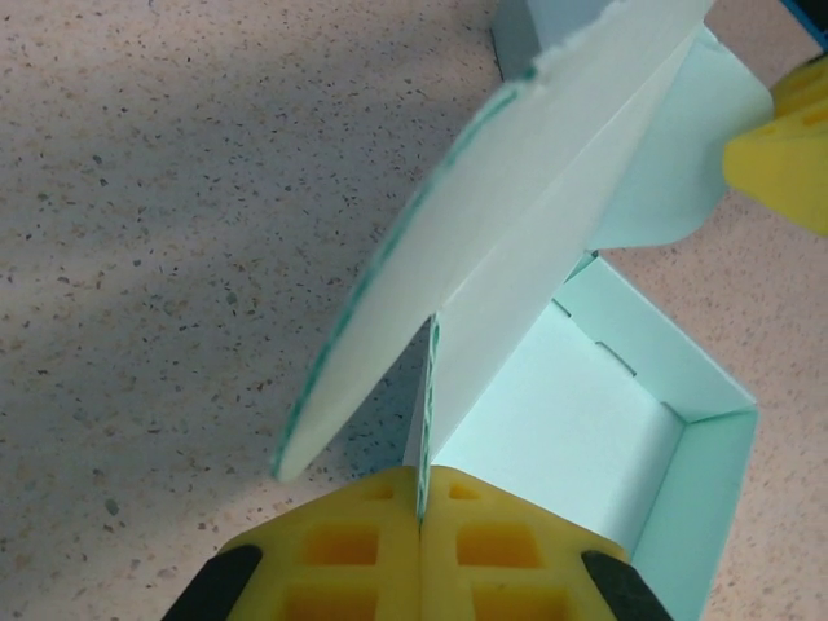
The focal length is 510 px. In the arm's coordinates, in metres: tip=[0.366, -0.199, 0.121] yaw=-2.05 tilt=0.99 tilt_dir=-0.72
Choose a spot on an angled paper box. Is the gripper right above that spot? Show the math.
Angled paper box: at (576, 401)
Where the gripper would land: (321, 530)
Gap right in the image ≈ 0.113 m
Gap up in the image ≈ 0.059 m
Image right, in the arm's axes = (cos(yaw), sin(yaw)) = (cos(-2.05), sin(-2.05)) = (-0.461, -0.887)
Image up, in the arm's axes = (-sin(yaw), cos(yaw)) = (0.887, -0.461)
Move = gap right * image right + gap up * image up = 0.113 * (-0.461, -0.887) + 0.059 * (0.887, -0.461) = (0.000, -0.127) m
Goal = tip + move = (0.366, -0.199) + (0.000, -0.127) = (0.366, -0.326) m
Length of the move = sqrt(0.000^2 + (-0.127)^2) = 0.127 m
Lined up (within 0.02 m)? 0.127 >= 0.02, so no
